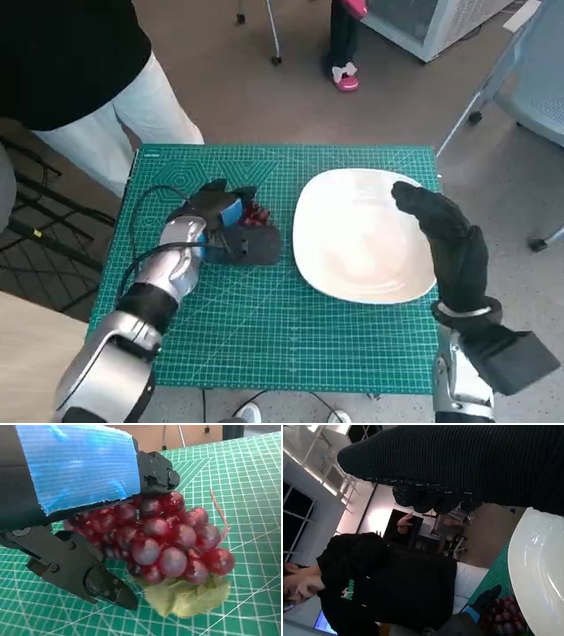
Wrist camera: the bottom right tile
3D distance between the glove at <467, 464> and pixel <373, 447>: 4.5 centimetres.
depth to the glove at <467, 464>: 7.0 centimetres.
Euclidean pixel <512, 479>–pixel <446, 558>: 68.1 centimetres.
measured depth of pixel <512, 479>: 6.5 centimetres.
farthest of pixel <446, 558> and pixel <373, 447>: Pixel <446, 558>.
